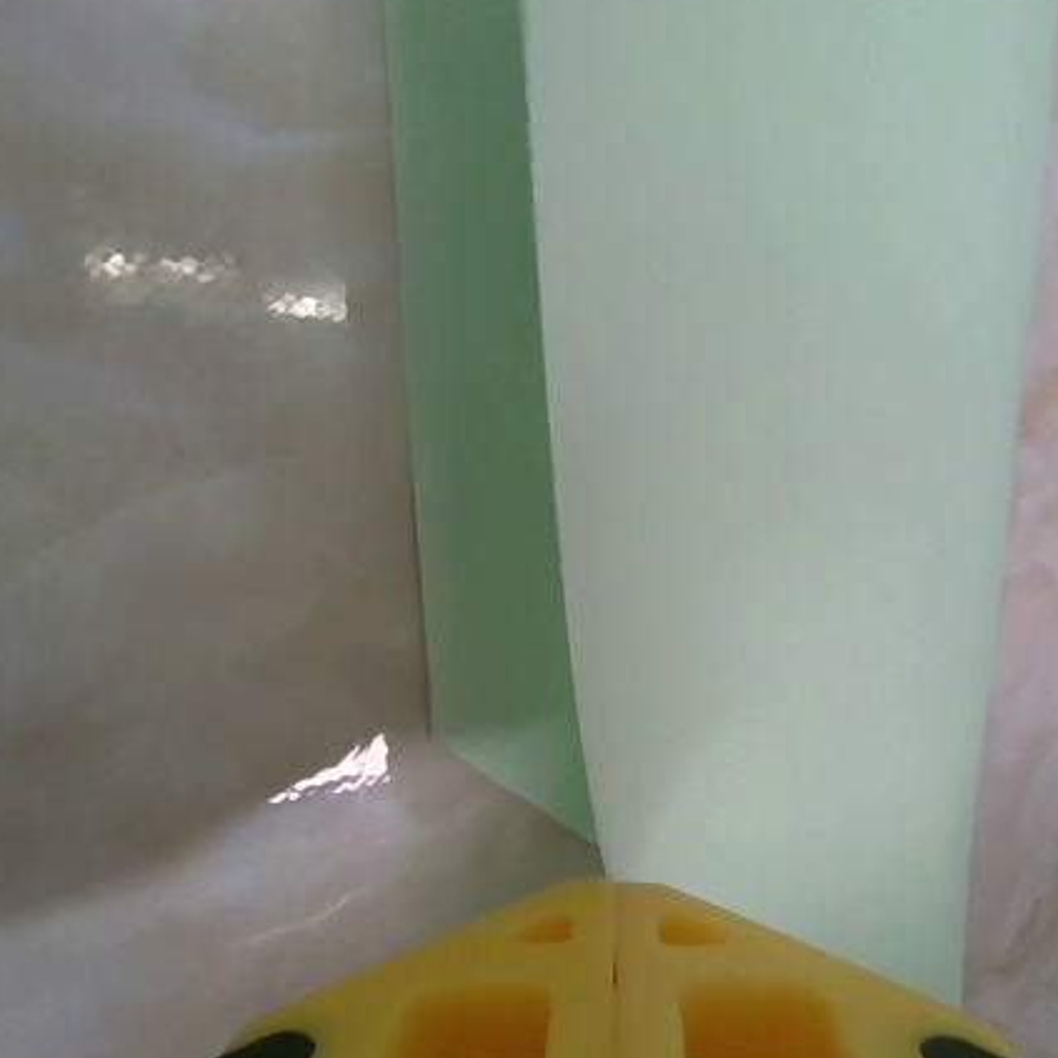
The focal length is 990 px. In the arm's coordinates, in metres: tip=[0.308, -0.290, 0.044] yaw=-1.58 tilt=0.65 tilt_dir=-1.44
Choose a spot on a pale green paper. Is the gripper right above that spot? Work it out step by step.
Pale green paper: at (789, 156)
Spot straight below the gripper: (469, 792)
Error right in the picture ≈ 0.044 m
Error up in the picture ≈ 0.069 m
Picture right, in the arm's axes = (cos(yaw), sin(yaw)) = (cos(-1.58), sin(-1.58)) = (-0.009, -1.000)
Picture up, in the arm's axes = (-sin(yaw), cos(yaw)) = (1.000, -0.009)
Move = error right × picture right + error up × picture up = 0.044 × (-0.009, -1.000) + 0.069 × (1.000, -0.009) = (0.069, -0.045) m
Target = tip + move = (0.308, -0.290) + (0.069, -0.045) = (0.377, -0.335) m
Length of the move = √(0.069² + (-0.045)²) = 0.082 m
Lined up (within 0.02 m)? 0.082 ≥ 0.02, so no
